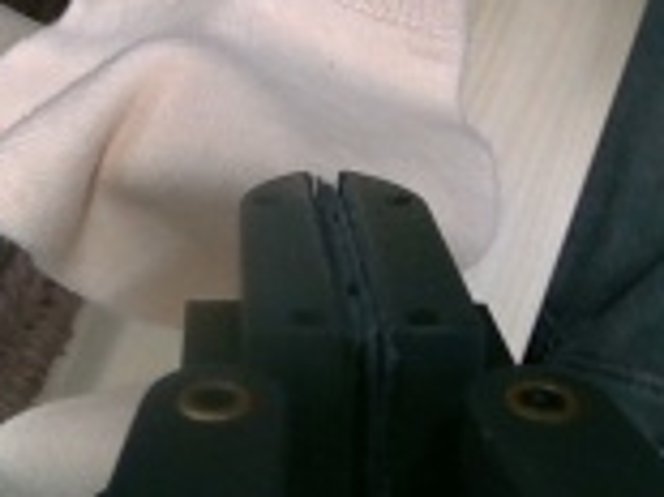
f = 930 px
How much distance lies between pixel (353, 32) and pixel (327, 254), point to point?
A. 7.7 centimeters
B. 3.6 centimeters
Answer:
A
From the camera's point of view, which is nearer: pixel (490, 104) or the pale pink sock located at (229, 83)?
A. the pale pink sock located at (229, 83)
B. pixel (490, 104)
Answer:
A
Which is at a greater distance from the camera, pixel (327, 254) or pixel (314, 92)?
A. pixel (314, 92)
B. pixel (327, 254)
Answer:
A
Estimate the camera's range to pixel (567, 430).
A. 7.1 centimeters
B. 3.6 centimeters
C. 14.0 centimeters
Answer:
A
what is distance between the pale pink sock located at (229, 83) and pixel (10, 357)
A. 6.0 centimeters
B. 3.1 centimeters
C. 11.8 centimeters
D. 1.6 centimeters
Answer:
C
